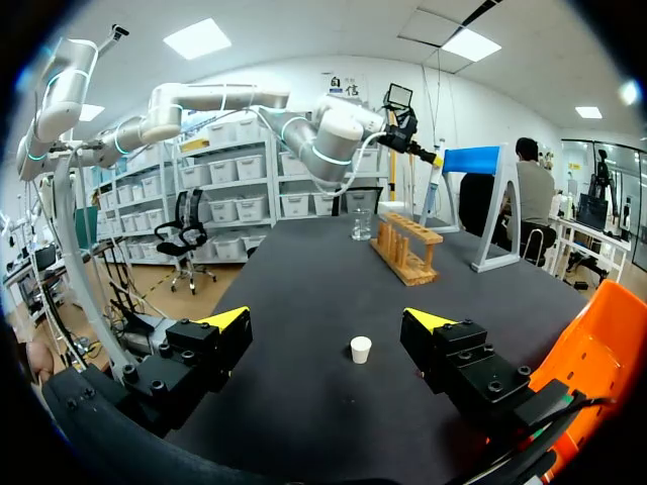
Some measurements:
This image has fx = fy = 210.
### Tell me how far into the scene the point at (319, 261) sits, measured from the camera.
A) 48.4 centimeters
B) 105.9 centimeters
A

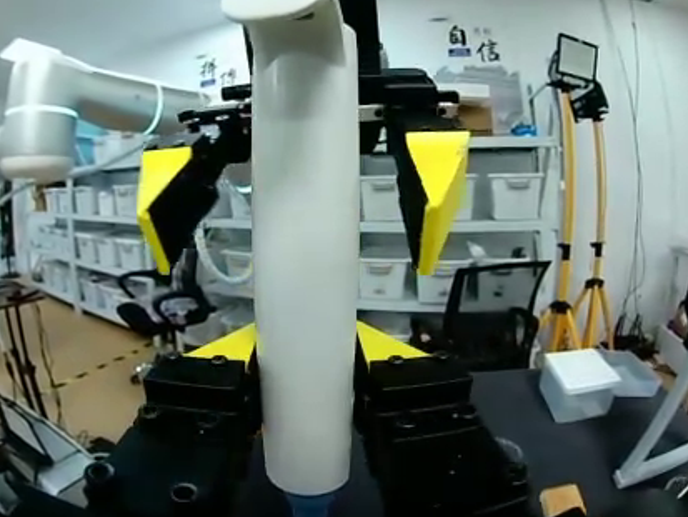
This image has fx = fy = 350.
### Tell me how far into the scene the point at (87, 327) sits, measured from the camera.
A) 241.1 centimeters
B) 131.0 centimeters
A

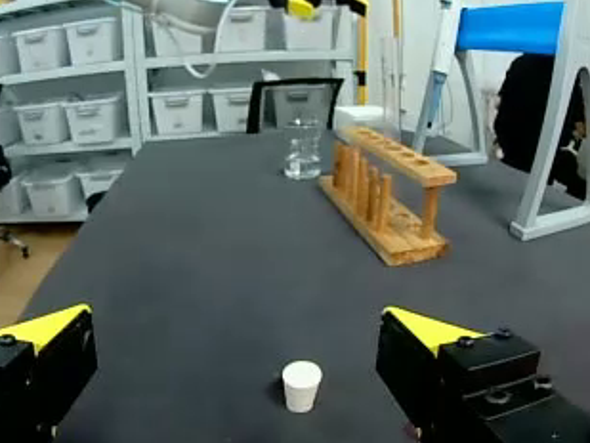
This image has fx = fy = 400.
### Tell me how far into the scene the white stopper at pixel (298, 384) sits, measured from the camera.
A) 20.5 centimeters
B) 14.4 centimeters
A

